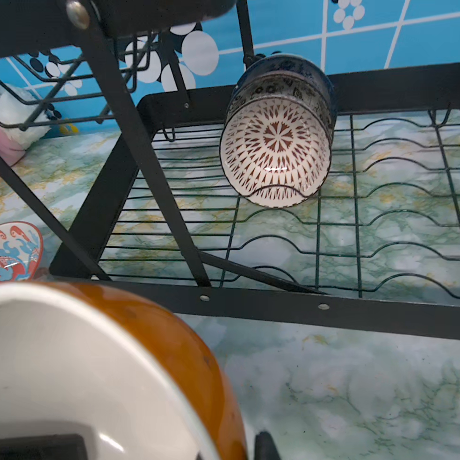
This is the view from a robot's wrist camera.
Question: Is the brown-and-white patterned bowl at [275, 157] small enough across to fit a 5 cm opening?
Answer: Nope.

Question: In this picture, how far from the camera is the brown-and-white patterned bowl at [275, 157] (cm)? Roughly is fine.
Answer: 34 cm.

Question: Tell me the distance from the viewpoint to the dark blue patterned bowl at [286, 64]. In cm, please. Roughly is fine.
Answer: 31 cm.

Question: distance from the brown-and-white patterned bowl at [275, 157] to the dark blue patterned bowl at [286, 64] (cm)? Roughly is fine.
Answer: 8 cm.

